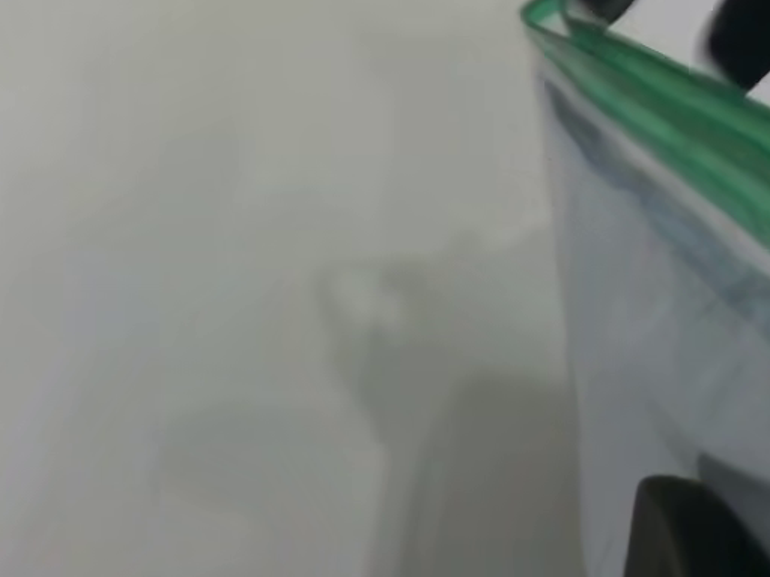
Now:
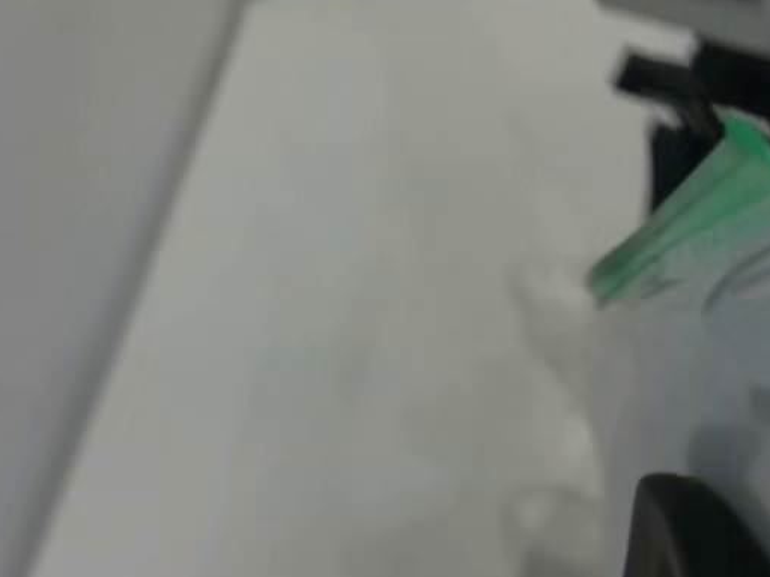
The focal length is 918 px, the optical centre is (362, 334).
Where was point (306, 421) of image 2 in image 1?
[33, 315]
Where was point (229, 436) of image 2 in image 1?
out of view
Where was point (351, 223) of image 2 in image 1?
[126, 107]
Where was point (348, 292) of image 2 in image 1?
[110, 179]
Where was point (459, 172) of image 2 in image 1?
[260, 75]
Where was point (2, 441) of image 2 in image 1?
out of view
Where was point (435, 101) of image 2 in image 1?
[242, 1]
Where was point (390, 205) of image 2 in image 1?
[175, 96]
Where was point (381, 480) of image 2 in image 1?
[118, 390]
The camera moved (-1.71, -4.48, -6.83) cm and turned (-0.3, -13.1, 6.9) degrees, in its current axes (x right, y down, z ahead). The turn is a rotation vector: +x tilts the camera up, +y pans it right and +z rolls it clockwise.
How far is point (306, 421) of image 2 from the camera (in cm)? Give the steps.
Same point in image 1: (33, 315)
Lens distortion: small
With the camera's turn undone = (33, 315) rotated by (0.3, 13.1, -6.9) degrees = (255, 337)
Disparity in y = 337 − 421 = -84 px
Pixels from centre = 337 − 334 = 3 px
Depth = (focal length × move down − pixels from centre × move ahead) / disparity = (918 × (-4.48) − 3 × (-6.83)) / (-84) = (-4112.64 − (-20.49)) / (-84) = -4092.15 / (-84) = 48.7 cm
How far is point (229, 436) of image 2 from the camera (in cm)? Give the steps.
Same point in image 1: out of view, so can't triangulate
Estimated depth ≈ 47.7 cm
